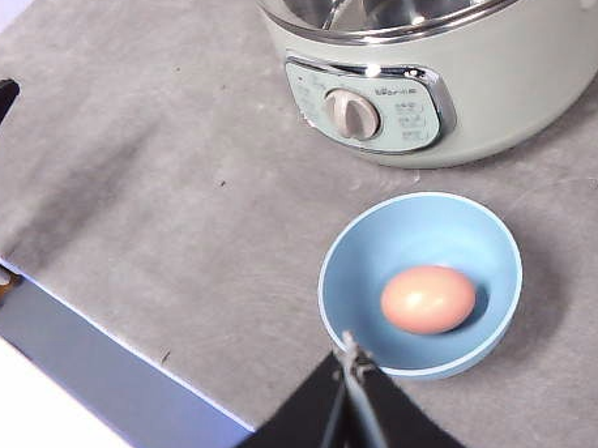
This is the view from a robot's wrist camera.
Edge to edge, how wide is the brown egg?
0.058 m
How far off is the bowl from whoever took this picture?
0.381 m
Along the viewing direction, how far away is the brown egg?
0.346 m
